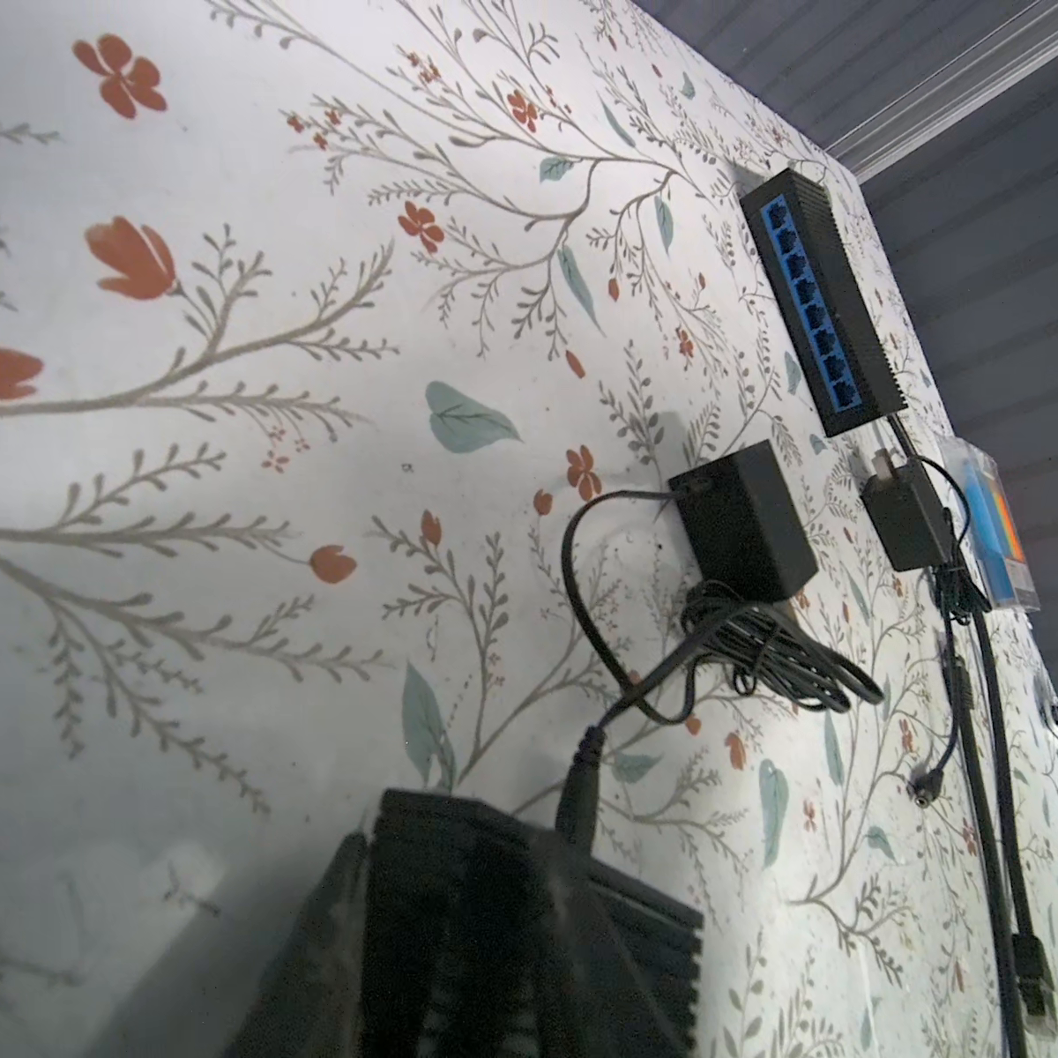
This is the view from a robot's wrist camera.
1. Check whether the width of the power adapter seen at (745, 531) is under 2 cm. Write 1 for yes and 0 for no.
0
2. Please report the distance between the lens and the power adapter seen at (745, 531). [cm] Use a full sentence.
The estimated depth of the power adapter seen at (745, 531) from the camera is 19.7 cm.
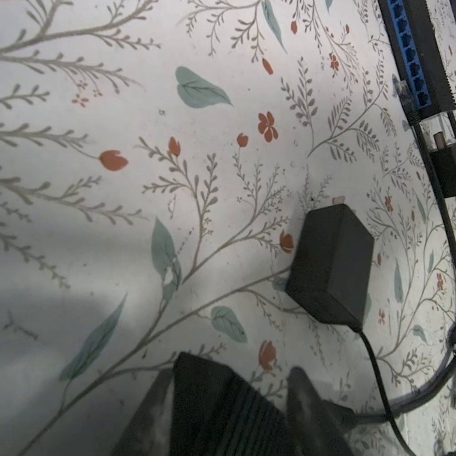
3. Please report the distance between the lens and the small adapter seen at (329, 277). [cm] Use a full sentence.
The estimated depth of the small adapter seen at (329, 277) from the camera is 15.2 cm.
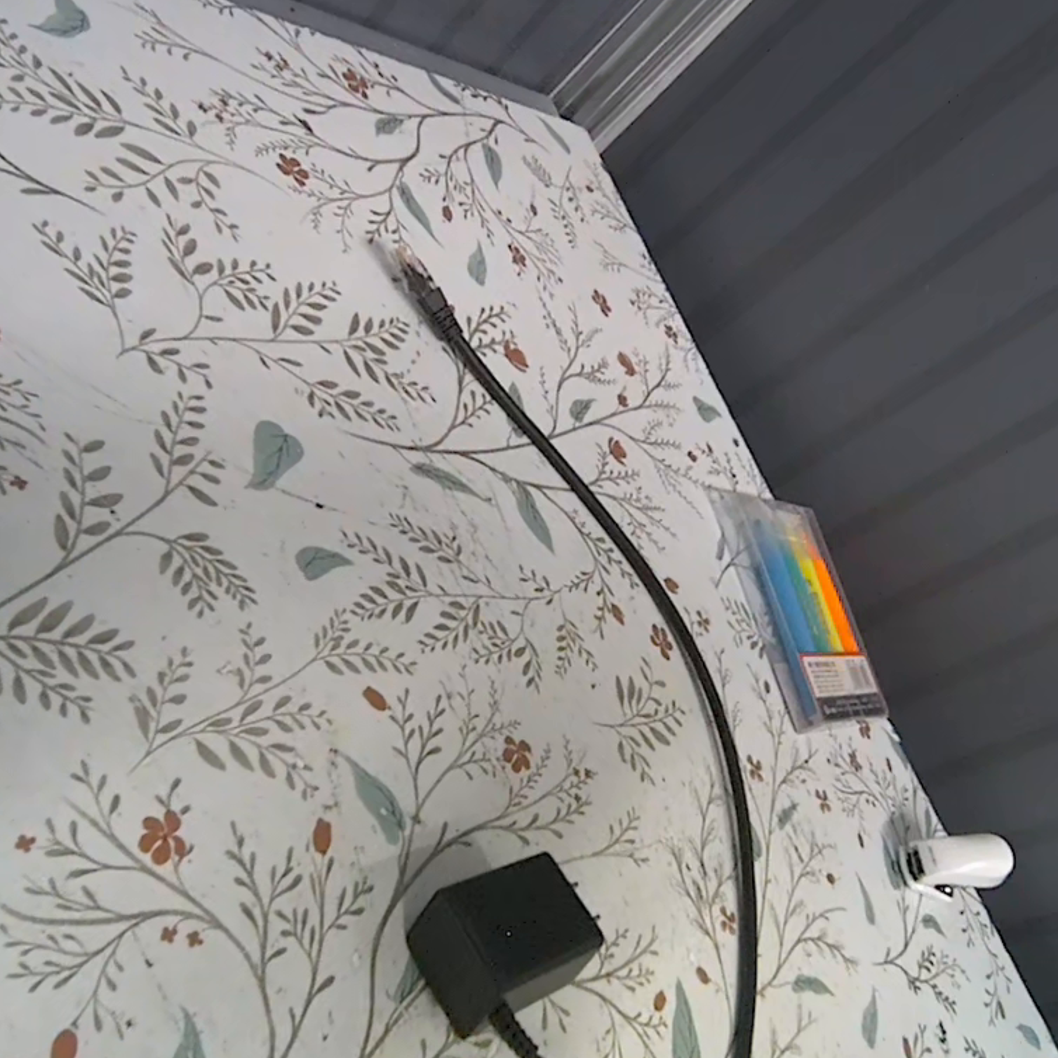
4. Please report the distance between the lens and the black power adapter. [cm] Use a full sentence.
The estimated depth of the black power adapter from the camera is 28.3 cm.
